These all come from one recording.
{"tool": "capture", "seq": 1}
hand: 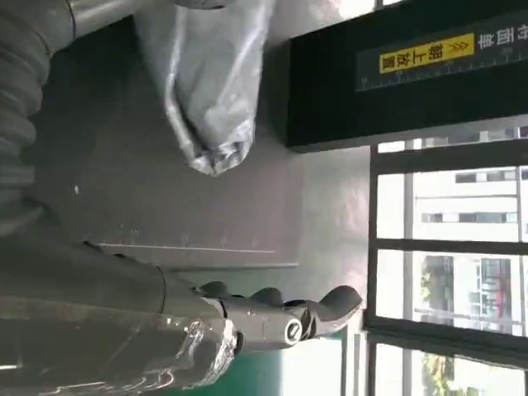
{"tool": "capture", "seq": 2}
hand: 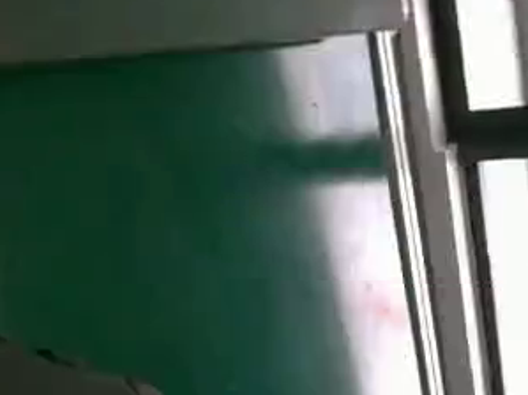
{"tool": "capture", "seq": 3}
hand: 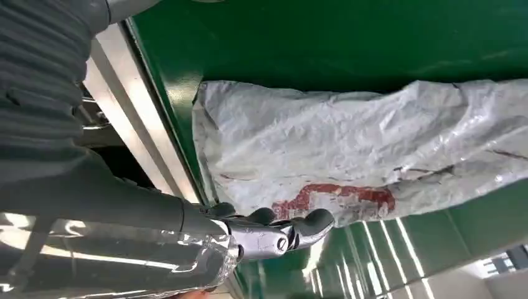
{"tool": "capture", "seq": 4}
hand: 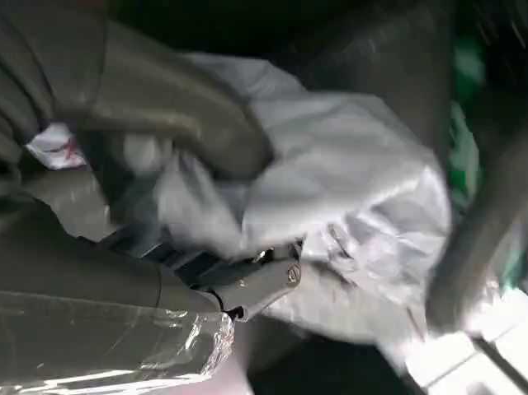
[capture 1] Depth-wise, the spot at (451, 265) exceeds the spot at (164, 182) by 1.9 m.
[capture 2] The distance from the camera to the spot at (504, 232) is 2.6 m.
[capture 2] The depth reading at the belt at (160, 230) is 0.6 m.
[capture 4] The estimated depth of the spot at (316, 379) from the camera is 0.4 m.
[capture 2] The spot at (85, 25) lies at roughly 0.5 m from the camera.
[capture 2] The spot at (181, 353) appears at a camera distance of 0.6 m.
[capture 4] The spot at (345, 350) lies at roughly 0.4 m from the camera.
